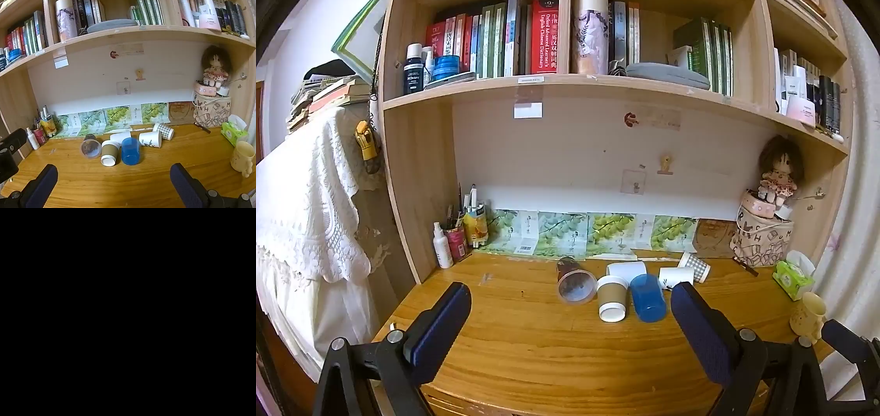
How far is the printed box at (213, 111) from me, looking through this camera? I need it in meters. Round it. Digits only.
0.58

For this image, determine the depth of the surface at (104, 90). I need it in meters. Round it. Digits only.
0.70

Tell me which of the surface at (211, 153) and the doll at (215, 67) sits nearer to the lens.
surface at (211, 153)

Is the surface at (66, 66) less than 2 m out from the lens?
yes

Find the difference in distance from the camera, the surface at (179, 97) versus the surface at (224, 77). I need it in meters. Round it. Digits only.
0.18

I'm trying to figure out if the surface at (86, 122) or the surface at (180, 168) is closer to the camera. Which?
surface at (180, 168)

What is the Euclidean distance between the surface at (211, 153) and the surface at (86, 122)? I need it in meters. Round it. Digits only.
0.67

